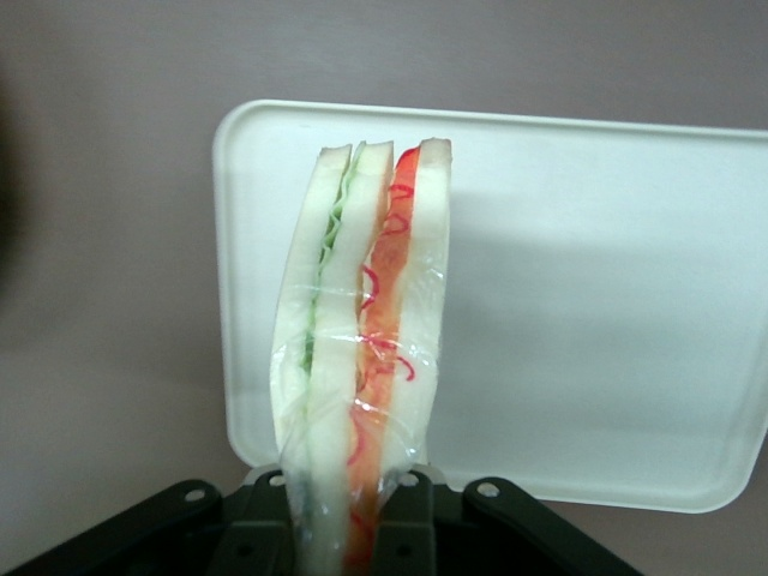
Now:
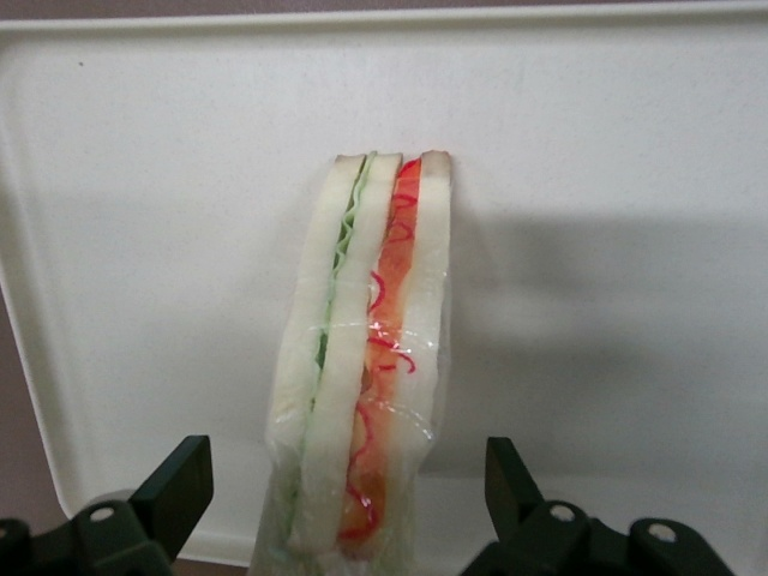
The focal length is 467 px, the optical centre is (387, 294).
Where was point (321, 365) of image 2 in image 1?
moved
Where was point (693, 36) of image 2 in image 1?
[694, 141]
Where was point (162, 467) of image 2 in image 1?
on the gripper
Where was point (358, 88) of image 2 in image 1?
[491, 154]
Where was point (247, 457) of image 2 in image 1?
hidden
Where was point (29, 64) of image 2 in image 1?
[265, 123]
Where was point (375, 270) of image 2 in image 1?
moved
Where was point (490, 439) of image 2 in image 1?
on the gripper
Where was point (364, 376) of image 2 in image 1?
moved
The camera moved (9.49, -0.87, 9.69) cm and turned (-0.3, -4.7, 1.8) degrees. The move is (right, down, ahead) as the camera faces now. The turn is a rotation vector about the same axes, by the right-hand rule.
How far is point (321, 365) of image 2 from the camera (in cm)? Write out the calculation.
In image 1: it moved, so can't triangulate
Estimated depth ≈ 13.5 cm
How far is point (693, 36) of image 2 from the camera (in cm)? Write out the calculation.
In image 1: (694, 141)
Lens distortion: small
With the camera's turn undone = (694, 141) rotated by (0.3, 4.7, -1.8) degrees = (747, 118)
Disparity in y = 118 - 36 = 82 px
Pixels from centre = 118 - 294 = -176 px
Depth = (focal length · move down - pixels from centre · move ahead) / disparity = (467 · (-0.87) - (-176) · 9.69) / 82 = (-406.29 - (-1705.44)) / 82 = 1299.15 / 82 = 15.8 cm
